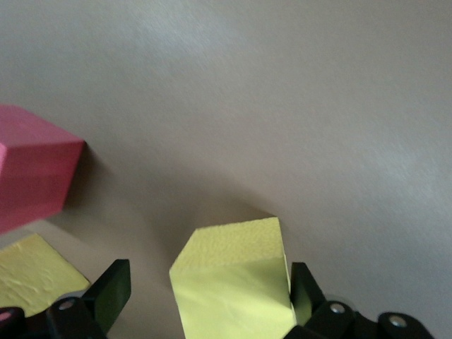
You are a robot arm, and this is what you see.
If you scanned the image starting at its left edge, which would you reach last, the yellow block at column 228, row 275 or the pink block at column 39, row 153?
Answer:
the yellow block
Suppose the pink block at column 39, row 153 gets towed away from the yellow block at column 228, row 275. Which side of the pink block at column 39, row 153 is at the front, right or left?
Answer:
left
